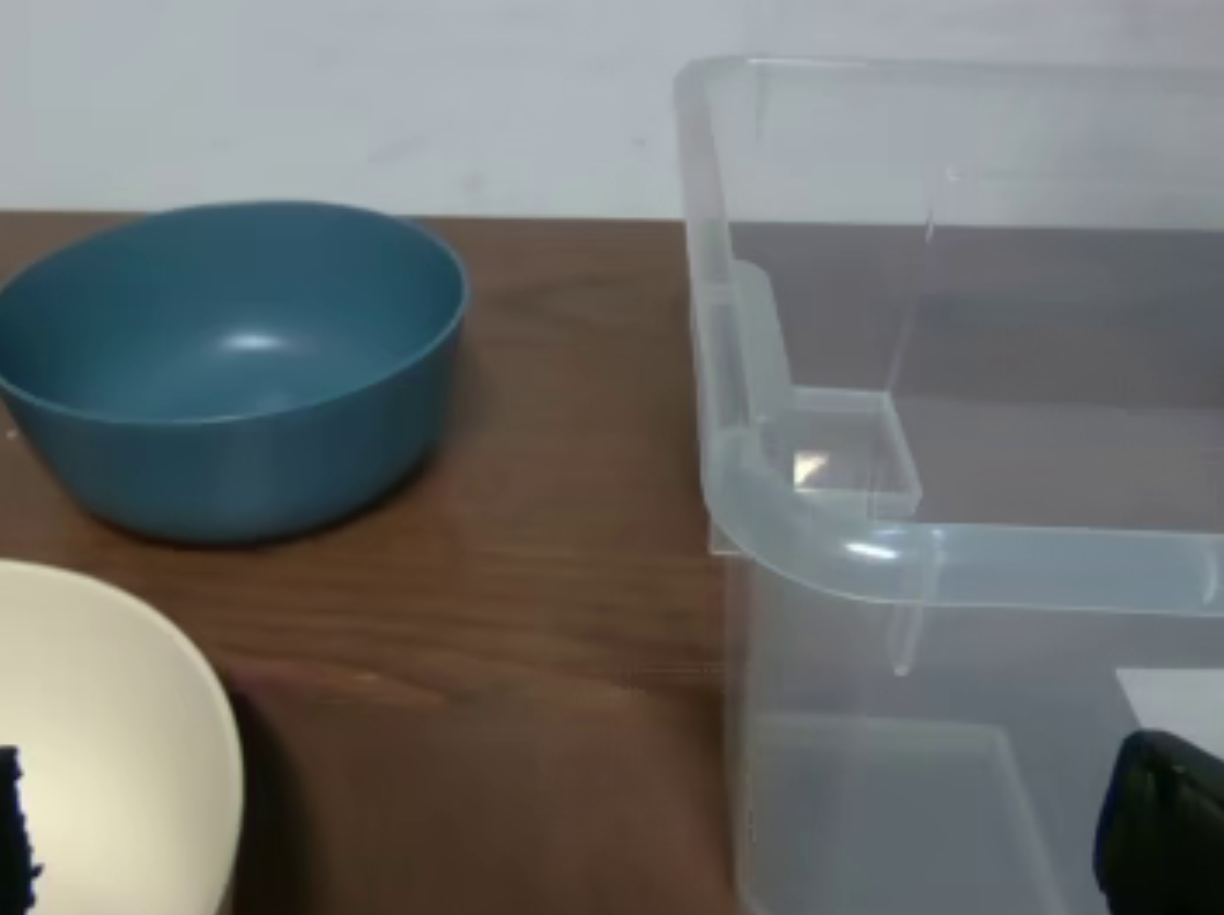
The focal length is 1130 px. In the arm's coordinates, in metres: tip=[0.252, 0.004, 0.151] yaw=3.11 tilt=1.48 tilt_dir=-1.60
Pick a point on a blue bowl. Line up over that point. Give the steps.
Blue bowl: at (223, 344)
Where the gripper would land: below the image
Gap right in the image ≈ -0.130 m
Gap up in the image ≈ 0.351 m
Image right, in the arm's axes = (cos(yaw), sin(yaw)) = (cos(3.11), sin(3.11)) = (-1.000, 0.032)
Image up, in the arm's axes = (-sin(yaw), cos(yaw)) = (-0.032, -1.000)
Move = gap right · image right + gap up · image up = -0.130 · (-1.000, 0.032) + 0.351 · (-0.032, -1.000) = (0.119, -0.355) m
Goal = tip + move = (0.252, 0.004) + (0.119, -0.355) = (0.371, -0.351) m
Distance to move = √(0.119² + (-0.355)²) = 0.374 m
Lined up before moving (within 0.02 m)? 0.374 ≥ 0.02, so no
